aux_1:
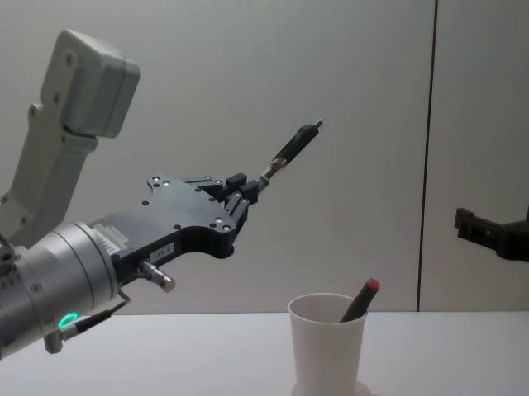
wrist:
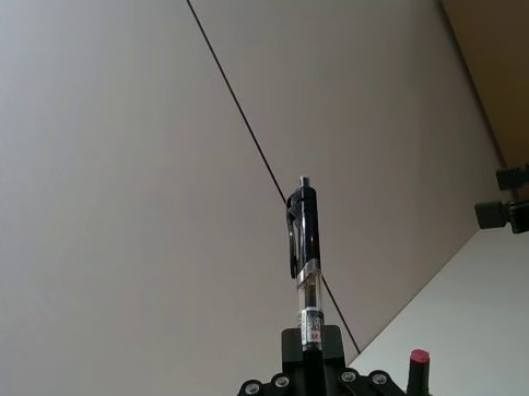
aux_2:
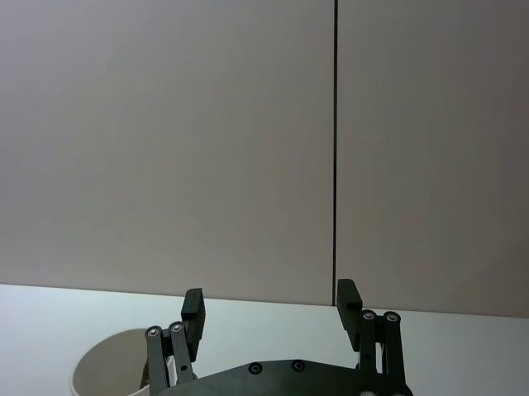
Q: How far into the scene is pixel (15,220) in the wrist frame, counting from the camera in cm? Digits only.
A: 43.0
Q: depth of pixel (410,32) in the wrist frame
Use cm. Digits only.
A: 81.1
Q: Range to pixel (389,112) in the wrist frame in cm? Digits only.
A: 74.5
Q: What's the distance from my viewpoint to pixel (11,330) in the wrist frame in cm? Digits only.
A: 41.4
